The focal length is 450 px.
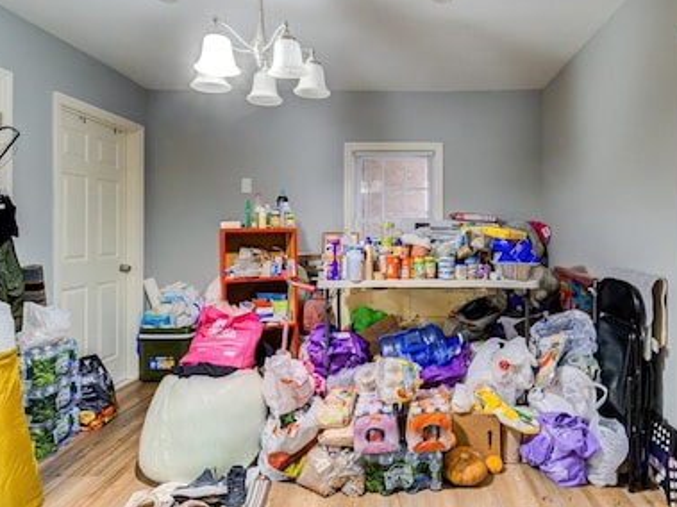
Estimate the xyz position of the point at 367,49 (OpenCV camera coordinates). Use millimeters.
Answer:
(223, -1432, 3056)

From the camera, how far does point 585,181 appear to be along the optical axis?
2807 millimetres

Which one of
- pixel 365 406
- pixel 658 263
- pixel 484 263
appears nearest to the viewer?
pixel 658 263

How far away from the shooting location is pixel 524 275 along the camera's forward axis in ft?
8.96

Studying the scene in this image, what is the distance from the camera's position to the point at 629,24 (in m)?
2.10

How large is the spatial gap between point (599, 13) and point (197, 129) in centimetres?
337

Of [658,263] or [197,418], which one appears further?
[197,418]

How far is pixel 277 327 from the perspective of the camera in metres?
3.82

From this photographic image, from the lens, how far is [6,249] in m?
2.80

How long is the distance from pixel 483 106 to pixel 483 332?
6.79 ft

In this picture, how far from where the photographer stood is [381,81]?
12.3 feet

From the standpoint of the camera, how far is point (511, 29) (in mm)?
2607

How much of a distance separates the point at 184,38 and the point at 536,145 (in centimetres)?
293

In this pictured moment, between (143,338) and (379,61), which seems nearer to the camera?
(379,61)

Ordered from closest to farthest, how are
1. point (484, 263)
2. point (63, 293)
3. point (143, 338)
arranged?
1. point (484, 263)
2. point (63, 293)
3. point (143, 338)

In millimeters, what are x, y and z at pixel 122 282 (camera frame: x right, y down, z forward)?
(-1728, 229, 4111)

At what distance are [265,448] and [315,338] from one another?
96cm

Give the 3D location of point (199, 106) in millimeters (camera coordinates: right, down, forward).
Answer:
(-1198, -1339, 4241)

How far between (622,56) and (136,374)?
435 cm

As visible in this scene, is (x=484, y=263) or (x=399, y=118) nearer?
(x=484, y=263)

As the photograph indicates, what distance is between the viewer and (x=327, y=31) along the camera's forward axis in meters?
2.82

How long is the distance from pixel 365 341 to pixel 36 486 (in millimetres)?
1809

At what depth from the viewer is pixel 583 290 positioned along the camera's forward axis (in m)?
2.61
